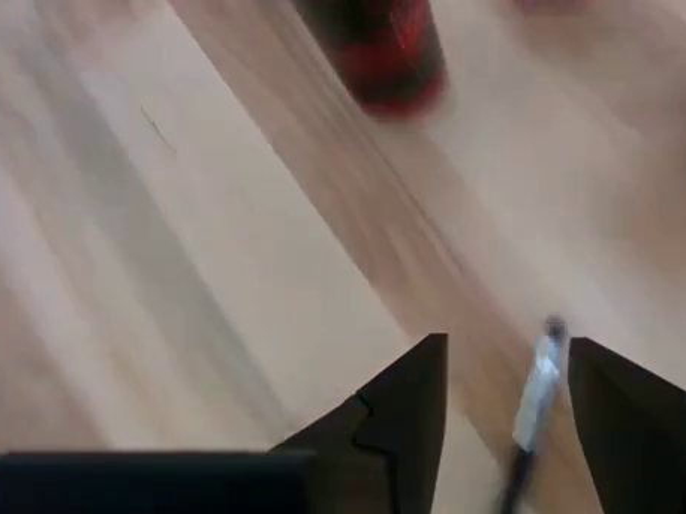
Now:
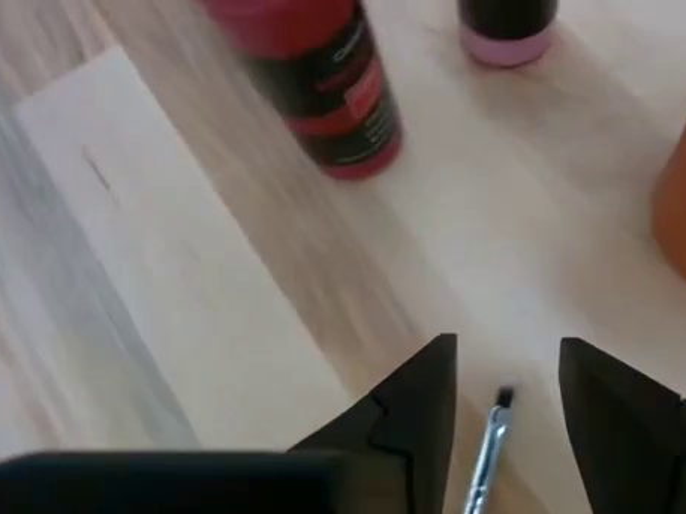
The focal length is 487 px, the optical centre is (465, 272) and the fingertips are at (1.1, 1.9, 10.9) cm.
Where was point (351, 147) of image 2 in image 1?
[395, 82]
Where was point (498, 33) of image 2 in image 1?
out of view
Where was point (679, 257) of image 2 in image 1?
out of view
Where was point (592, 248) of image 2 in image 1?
[643, 186]
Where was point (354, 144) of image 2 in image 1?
[399, 78]
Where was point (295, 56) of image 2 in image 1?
out of view
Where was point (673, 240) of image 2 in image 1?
out of view
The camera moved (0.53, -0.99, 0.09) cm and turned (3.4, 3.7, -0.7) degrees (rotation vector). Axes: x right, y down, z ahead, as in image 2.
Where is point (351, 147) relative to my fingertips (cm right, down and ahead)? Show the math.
In image 1: (395, 82)
Lens distortion: small
Without the rotation = (395, 82) rotated by (-3.4, -3.7, 0.7) degrees = (367, 112)
Shift in y = 112 - 147 = -35 px
Pixels from centre = 112 - 272 = -160 px
Depth = (focal length * move down - pixels from centre * move ahead) / shift = (487 * (-0.99) - (-160) * 0.09) / (-35) = (-482.13 - (-14.4)) / (-35) = -467.73 / (-35) = 13.4 cm
Right of the camera = (x - centre x) * depth / focal length = (351 - 465) * 13.4 / 487 = -3.1 cm
Down from the camera = (y - centre y) * depth / focal length = (147 - 272) * 13.4 / 487 = -3.4 cm
Offset = (right, down, depth) - fingertips = (-3.1, -3.4, 13.4) - (1.1, 1.9, 10.9) = (-4.2, -5.3, 2.5) cm
Would the fingertips close on that exact spot? no
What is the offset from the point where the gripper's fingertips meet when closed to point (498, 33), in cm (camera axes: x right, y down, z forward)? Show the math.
In image 1: out of view, so can't triangulate
Depth ~ 15.5 cm
Right of the camera = (x - centre x) * depth / focal length = (498 - 465) * 15.5 / 487 = 1.1 cm
Down from the camera = (y - centre y) * depth / focal length = (33 - 272) * 15.5 / 487 = -7.6 cm
Offset = (right, down, depth) - fingertips = (1.1, -7.6, 15.5) - (1.1, 1.9, 10.9) = (0.0, -9.5, 4.6) cm
Would the fingertips close on that exact spot? no
